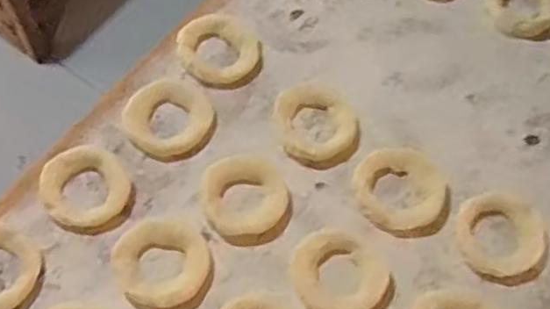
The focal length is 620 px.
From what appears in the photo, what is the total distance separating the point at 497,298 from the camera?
0.433 meters

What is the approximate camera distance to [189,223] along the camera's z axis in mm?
441

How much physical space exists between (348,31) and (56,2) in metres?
1.359

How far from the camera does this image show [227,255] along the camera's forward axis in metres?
0.438

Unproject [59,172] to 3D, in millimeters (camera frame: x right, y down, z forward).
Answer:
(-161, 13, 448)

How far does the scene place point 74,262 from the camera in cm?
43.2

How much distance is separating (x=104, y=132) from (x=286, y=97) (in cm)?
14.6

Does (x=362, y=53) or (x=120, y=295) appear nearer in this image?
(x=120, y=295)

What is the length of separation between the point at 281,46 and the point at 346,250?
179 millimetres

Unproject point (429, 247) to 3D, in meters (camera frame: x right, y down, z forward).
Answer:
(0.108, 0.065, 0.448)

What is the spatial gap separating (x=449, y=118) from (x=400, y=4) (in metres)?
0.111

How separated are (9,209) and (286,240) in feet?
0.675

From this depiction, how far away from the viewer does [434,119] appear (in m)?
0.493

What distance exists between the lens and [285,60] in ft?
1.666

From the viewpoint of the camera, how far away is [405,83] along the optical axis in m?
0.505

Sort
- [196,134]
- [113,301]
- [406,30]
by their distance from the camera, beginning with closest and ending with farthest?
1. [113,301]
2. [196,134]
3. [406,30]

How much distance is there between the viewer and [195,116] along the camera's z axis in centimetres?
48.2

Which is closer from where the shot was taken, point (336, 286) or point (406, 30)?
point (336, 286)

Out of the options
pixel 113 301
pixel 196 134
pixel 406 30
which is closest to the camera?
pixel 113 301

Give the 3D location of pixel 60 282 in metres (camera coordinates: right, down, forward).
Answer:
(-0.151, 0.090, 0.427)

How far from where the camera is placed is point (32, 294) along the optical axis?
16.48 inches

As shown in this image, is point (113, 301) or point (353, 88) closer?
point (113, 301)

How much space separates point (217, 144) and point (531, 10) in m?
0.284
